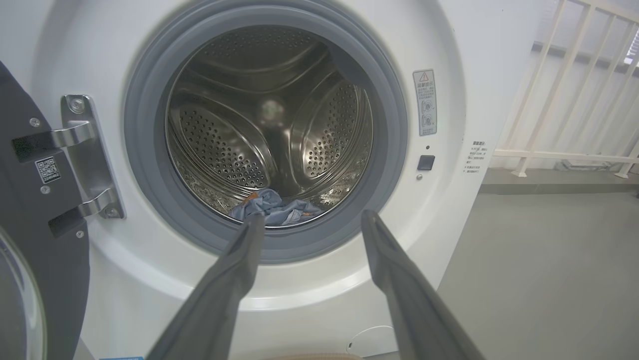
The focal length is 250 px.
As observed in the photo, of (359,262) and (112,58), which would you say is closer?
(112,58)

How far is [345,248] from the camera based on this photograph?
1.237ft

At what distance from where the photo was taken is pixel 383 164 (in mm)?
324

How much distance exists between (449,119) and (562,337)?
0.699m

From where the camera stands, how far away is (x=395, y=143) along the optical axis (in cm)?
30.6

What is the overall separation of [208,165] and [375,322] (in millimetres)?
469

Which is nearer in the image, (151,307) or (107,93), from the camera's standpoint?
(107,93)

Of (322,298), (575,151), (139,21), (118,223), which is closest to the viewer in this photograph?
(139,21)

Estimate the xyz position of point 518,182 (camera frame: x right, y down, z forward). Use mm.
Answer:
(1067, 47, 1280)

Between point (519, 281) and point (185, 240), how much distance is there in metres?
0.928

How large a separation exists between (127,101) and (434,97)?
0.326 meters

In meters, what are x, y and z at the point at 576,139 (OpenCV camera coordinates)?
(1.439, -0.191, 1.305)

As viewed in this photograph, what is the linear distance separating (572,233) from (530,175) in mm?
461

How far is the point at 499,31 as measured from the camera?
255 mm

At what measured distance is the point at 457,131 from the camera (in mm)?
307

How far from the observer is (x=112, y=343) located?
33.9 cm

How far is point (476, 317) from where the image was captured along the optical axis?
616mm

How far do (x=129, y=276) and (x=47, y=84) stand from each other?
0.728ft

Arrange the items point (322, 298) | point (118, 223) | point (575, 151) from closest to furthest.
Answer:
point (118, 223) → point (322, 298) → point (575, 151)

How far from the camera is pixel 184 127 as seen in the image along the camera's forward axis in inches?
20.10

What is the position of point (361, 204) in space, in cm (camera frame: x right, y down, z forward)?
(6.1, 4.4, 34.8)

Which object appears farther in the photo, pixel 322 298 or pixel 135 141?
pixel 322 298

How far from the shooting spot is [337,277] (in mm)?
395
